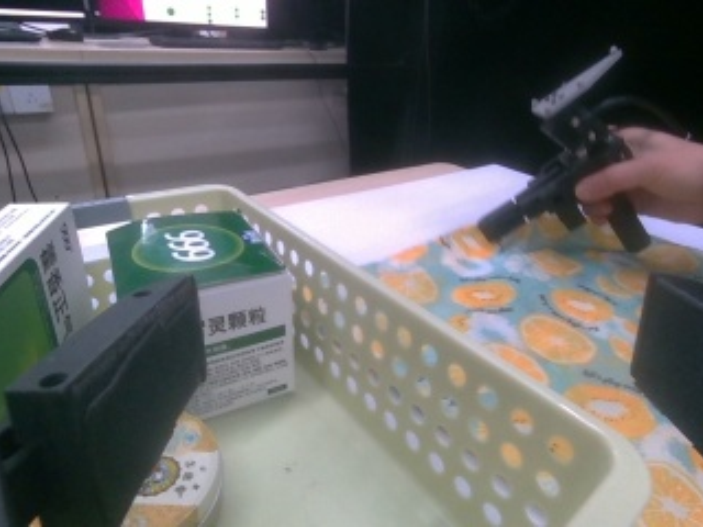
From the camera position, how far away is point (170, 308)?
8.5 cm

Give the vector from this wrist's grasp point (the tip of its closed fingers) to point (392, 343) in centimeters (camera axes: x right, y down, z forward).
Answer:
(0.3, 2.9, 9.8)

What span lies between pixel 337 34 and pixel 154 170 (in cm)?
93.3

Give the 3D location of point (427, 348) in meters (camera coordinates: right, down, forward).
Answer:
(0.031, 0.035, 0.194)

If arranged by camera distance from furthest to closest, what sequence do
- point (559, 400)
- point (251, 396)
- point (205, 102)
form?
point (205, 102) → point (251, 396) → point (559, 400)

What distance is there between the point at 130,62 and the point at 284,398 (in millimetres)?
1143

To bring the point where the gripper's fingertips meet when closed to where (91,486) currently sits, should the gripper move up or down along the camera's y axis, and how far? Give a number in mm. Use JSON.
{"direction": "down", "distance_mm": 22}

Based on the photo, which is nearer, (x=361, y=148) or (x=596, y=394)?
(x=596, y=394)

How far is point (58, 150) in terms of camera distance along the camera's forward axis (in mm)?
1308

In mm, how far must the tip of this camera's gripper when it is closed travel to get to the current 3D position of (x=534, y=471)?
93

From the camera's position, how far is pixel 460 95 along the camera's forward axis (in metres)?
1.354

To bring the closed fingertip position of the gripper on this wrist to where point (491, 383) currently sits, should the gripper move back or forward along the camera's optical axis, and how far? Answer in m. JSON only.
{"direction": "forward", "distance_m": 0.057}

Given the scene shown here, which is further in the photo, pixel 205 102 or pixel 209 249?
pixel 205 102

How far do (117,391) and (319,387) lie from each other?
0.207 meters

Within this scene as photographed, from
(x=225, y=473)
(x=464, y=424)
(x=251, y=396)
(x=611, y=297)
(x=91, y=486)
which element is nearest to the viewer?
(x=91, y=486)

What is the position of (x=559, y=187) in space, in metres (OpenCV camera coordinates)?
(0.175, -0.064, 0.394)

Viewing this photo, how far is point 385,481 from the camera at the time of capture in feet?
0.706

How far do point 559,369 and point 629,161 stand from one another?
0.625 ft

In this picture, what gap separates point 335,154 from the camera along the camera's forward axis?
6.164 ft

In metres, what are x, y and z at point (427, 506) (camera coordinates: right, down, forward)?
(0.033, 0.106, 0.205)

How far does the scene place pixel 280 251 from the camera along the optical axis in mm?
278

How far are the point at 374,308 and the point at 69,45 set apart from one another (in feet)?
4.896

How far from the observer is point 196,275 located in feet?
0.723

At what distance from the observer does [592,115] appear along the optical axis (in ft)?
1.219

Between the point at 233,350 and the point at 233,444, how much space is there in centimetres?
4.6

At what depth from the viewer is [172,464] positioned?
191 millimetres
